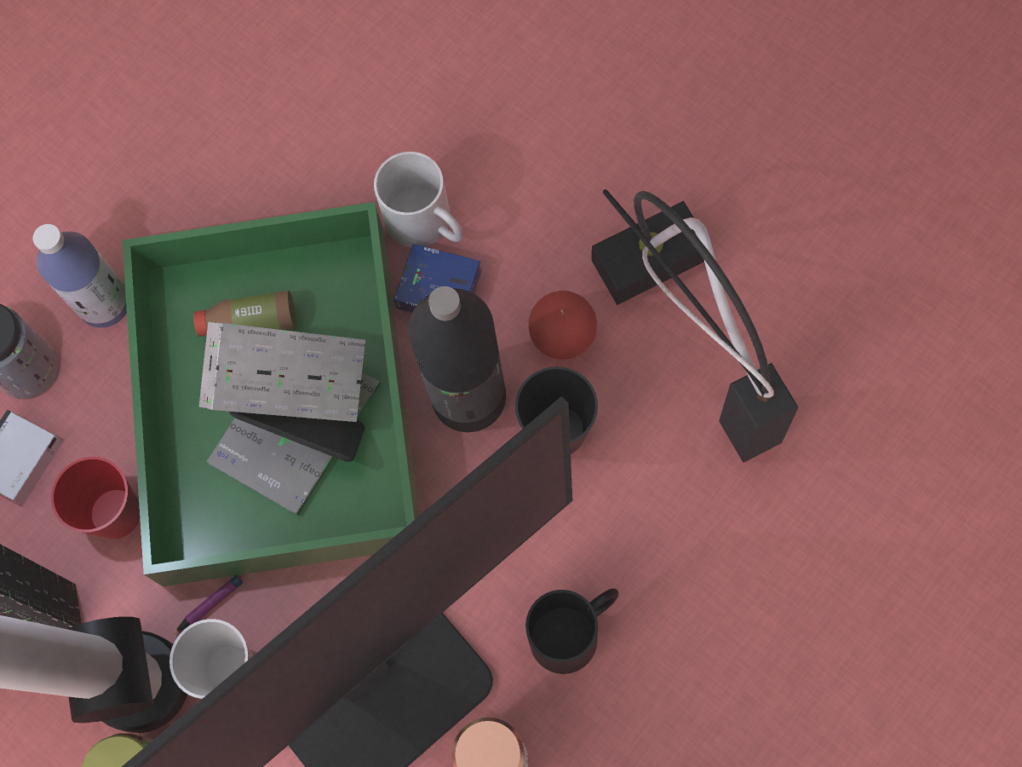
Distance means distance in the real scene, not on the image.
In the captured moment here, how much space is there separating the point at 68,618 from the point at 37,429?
232mm

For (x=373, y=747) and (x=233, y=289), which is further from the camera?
(x=233, y=289)

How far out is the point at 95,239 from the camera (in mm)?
1804

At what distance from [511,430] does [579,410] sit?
84mm

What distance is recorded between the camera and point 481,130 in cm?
182.3

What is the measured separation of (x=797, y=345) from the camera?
171.6cm

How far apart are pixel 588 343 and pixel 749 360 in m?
0.232

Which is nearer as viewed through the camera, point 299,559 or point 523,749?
point 523,749

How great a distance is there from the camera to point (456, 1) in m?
1.882

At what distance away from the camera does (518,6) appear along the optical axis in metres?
1.875

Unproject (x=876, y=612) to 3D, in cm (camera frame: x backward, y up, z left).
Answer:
(-161.7, -25.2, -40.4)

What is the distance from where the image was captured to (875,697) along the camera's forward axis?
5.213 ft

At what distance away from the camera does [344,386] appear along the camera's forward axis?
1.650 meters

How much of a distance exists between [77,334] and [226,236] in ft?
0.730

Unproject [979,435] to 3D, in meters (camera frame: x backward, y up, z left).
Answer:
(-1.672, -0.059, -0.535)

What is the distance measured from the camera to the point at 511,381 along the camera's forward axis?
1.720 metres

